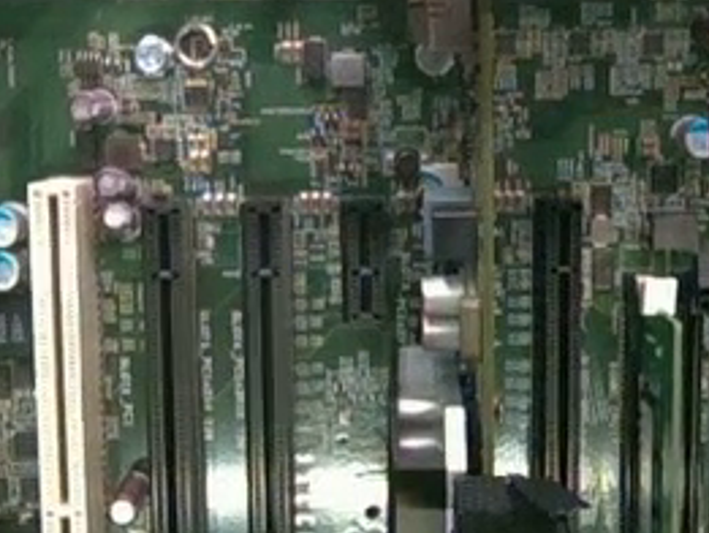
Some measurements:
(1) Determine whether the point at (449,178) is positioned at a distance of less than 30 cm from the camera. (Y/N)
Solution: Y
(2) Report the depth value at the point at (585,1).
Solution: Roughly 22.0 cm.
(3) Find the depth of the point at (536,172).
Solution: The point at (536,172) sits about 22.6 cm away.
(4) How far back from the lens is the point at (33,501)?
Solution: The point at (33,501) sits about 24.0 cm away.
